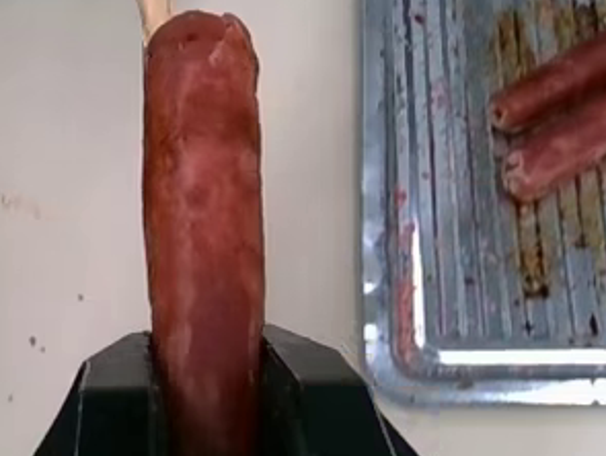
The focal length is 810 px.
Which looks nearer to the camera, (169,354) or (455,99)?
(169,354)

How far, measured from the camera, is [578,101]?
272 millimetres

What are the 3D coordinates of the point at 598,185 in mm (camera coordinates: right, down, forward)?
(90, -12, 269)

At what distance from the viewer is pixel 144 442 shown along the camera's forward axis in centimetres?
6.7

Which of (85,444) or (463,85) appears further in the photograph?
(463,85)

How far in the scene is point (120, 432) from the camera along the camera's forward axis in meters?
0.068

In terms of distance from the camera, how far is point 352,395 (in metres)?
0.077

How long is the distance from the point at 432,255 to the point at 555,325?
0.135ft

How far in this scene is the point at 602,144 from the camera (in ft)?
0.861

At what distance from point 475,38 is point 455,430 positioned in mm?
132

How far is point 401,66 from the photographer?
0.290 meters

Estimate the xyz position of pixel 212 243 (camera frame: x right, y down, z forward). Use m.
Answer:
(-0.010, 0.002, 0.088)

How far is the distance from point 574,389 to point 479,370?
0.026 meters

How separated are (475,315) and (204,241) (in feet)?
0.593

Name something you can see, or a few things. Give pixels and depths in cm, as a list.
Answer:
- glossy reddish sausage (204, 329): 8.3 cm

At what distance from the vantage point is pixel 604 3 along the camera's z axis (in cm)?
29.5

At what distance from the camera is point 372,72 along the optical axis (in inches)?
11.29
